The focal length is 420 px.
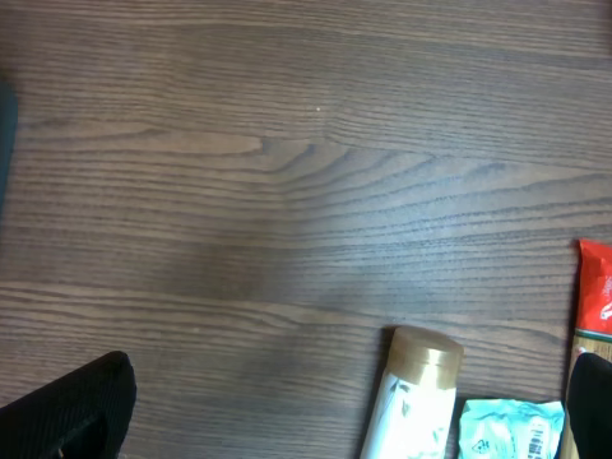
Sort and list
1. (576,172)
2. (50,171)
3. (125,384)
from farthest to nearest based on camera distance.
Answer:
(50,171) → (576,172) → (125,384)

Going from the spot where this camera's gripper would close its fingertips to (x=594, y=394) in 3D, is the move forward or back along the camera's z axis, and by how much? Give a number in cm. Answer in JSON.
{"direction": "back", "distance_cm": 2.0}

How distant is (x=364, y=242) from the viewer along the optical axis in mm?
308

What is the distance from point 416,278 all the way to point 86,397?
25.4 cm

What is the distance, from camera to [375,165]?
12.23 inches

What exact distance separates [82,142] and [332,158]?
0.615 feet

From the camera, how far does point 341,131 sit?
1.029 feet

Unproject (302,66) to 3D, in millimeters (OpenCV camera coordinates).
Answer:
(-2, -125, 319)

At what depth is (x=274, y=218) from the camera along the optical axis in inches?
12.32

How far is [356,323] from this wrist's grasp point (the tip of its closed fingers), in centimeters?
21.5

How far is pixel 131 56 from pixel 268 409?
0.28 m

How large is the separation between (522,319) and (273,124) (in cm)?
23.9

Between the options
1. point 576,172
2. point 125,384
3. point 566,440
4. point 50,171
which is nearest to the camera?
point 125,384

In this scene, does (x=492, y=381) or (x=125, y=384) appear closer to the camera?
(x=125, y=384)

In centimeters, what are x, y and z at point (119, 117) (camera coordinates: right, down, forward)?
(-13.9, -8.4, 32.5)

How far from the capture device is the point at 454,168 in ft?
1.01

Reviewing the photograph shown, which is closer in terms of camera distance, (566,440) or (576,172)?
(566,440)

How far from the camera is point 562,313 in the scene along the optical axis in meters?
0.29

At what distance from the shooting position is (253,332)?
1.013 ft

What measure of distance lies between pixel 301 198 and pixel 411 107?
109 mm

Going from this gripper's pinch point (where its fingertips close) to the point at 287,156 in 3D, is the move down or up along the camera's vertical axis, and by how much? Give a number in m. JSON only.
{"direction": "up", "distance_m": 0.089}

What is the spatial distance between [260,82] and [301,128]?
0.05 meters

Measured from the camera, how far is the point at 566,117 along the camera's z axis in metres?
0.30

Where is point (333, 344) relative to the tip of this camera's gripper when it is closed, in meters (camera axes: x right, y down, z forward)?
(0.012, 0.051, 0.210)

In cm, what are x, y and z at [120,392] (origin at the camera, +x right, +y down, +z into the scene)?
(-4.0, 3.5, 9.3)

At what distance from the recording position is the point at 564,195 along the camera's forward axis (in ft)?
0.98

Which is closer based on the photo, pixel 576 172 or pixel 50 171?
pixel 576 172
